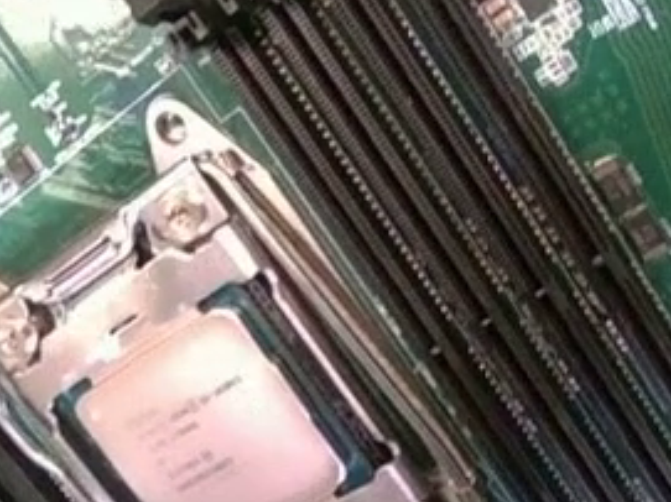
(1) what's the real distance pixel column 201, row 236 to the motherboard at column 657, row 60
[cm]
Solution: approximately 7.7 cm
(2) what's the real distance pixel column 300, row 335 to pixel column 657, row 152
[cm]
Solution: approximately 6.4 cm
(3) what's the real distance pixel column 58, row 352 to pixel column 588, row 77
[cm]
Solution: approximately 10.5 cm
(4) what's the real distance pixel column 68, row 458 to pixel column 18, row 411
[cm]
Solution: approximately 1.3 cm
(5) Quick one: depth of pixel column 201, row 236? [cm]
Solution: approximately 16.7 cm
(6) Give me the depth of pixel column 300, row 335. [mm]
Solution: approximately 164 mm
